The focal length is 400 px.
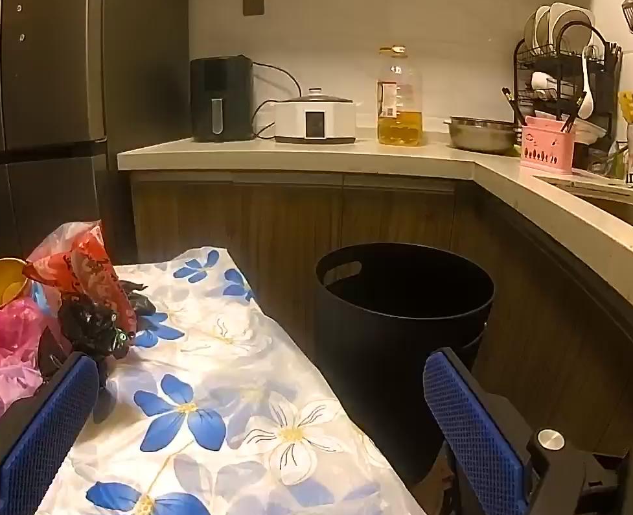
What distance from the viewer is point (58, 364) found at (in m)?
0.277

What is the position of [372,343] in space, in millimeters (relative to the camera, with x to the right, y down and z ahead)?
(57, 86, 396)

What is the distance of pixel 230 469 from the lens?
0.286 meters

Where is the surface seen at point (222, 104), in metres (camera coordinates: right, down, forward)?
(-0.302, -0.510, 1.236)

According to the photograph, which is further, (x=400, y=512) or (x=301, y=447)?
(x=301, y=447)

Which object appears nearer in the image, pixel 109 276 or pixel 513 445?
pixel 513 445

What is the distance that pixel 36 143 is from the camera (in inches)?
35.59

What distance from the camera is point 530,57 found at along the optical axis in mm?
1210

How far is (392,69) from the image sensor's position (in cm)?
120.5

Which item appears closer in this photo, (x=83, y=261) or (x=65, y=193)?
(x=83, y=261)

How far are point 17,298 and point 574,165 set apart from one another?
1388mm

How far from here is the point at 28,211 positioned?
98.4 cm

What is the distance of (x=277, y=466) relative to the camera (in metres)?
0.291

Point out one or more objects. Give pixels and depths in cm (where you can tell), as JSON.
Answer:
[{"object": "kitchen counter", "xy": [551, 205], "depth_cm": 51.4}, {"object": "black trash bin", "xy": [402, 314]}, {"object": "air fryer", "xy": [219, 100], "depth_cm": 122.4}, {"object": "oil bottle", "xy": [400, 98], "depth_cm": 122.7}]

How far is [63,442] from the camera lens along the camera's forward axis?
7.9cm

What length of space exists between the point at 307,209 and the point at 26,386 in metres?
0.842

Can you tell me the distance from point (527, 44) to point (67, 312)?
152.9cm

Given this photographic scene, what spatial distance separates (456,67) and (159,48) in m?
1.105
